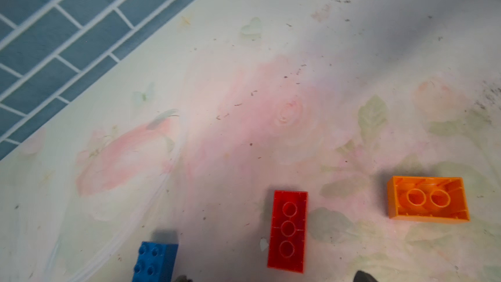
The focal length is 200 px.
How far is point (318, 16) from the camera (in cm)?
26.6
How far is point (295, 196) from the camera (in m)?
0.178
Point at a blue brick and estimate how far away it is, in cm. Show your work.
Pixel: (154, 267)
Edges: (135, 265), (172, 273)
Size in the image = sqrt((172 - 135)^2 + (273 - 265)^2) = 38 px
Actual size ≈ 3.7 cm
Distance from the camera = focal length * actual size / size in the image = 200 * 3.7 / 38 = 19.5 cm
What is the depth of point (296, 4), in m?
0.284
